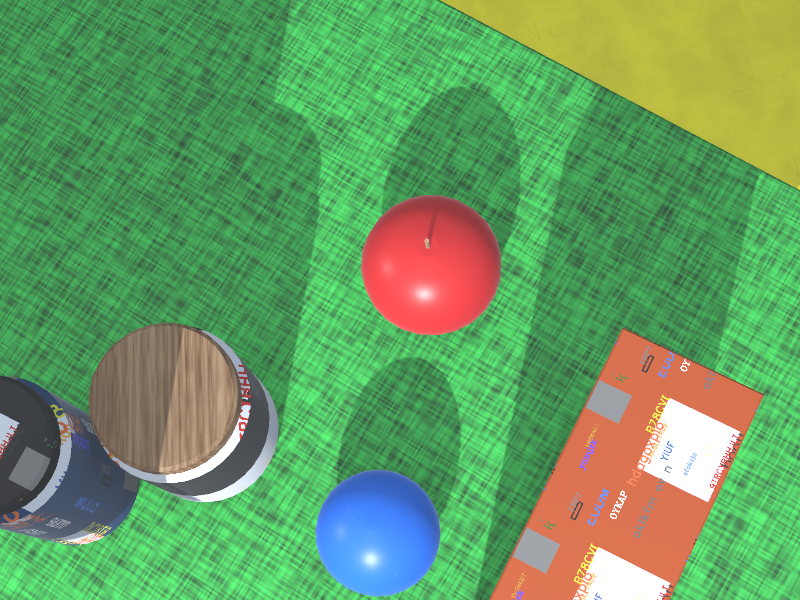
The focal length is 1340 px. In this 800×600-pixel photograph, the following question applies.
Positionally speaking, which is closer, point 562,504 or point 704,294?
point 562,504

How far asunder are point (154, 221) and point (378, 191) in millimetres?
136

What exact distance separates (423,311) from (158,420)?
0.508ft

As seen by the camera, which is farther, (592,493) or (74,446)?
(74,446)

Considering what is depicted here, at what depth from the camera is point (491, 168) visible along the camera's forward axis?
2.623ft

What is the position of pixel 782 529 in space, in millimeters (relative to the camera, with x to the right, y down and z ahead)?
(210, 126, 734)

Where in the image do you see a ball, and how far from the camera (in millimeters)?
[378,533], 683 millimeters

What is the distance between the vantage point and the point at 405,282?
2.347ft

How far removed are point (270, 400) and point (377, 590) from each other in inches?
4.97

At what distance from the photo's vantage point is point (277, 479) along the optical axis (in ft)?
2.496

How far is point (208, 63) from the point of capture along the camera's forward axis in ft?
2.724

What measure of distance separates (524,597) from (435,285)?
0.223 meters

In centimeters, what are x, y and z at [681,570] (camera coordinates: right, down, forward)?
(11.2, 10.7, 53.0)

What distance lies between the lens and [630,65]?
63.17 inches

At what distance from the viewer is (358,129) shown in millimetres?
812

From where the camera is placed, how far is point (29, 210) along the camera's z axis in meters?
0.814

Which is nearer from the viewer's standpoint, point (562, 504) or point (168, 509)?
point (562, 504)

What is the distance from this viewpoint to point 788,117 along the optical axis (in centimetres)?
157.4
